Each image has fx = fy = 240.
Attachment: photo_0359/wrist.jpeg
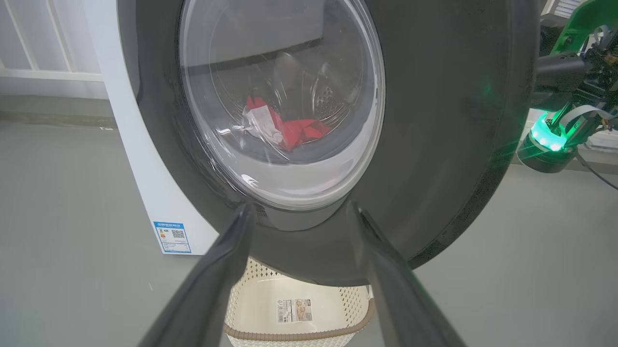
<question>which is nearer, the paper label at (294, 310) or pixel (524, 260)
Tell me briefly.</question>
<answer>Looks like the paper label at (294, 310).</answer>
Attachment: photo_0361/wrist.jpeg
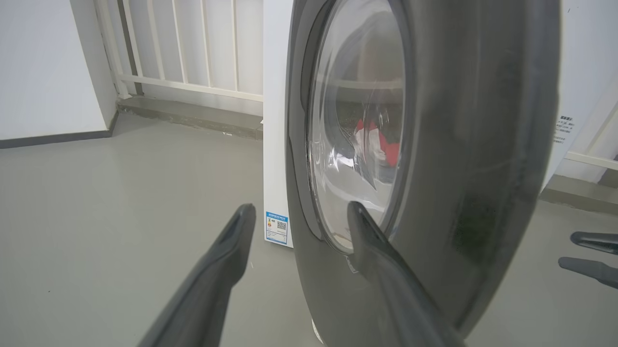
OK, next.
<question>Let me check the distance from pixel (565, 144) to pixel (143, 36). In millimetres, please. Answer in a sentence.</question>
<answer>They're about 1640 mm apart.</answer>
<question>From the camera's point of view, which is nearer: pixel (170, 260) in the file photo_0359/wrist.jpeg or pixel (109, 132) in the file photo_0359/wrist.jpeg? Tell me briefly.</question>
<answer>Closer: pixel (170, 260) in the file photo_0359/wrist.jpeg</answer>
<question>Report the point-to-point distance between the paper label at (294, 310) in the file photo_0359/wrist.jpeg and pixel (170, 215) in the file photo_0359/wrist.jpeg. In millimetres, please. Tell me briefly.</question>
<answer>approx 344 mm</answer>
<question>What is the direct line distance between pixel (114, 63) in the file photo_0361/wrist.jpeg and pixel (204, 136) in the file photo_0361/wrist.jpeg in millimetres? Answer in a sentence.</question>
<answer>It comes to 641 mm.</answer>
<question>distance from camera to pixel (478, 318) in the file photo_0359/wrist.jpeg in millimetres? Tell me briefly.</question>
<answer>About 599 mm.</answer>
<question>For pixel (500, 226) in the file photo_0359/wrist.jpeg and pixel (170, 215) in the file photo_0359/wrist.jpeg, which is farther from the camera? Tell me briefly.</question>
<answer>pixel (500, 226) in the file photo_0359/wrist.jpeg</answer>
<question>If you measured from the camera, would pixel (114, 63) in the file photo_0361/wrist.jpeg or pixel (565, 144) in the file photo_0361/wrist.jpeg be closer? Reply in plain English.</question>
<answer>Pixel (565, 144) in the file photo_0361/wrist.jpeg, by the look of it.</answer>
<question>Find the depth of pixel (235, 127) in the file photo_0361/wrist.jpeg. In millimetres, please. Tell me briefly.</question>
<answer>Depth: 1190 mm.</answer>
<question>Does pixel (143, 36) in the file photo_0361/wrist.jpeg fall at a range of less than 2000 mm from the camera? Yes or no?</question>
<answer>yes</answer>
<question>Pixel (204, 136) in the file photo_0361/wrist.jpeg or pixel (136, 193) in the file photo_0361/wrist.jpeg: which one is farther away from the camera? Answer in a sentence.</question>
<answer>Pixel (204, 136) in the file photo_0361/wrist.jpeg is farther.</answer>
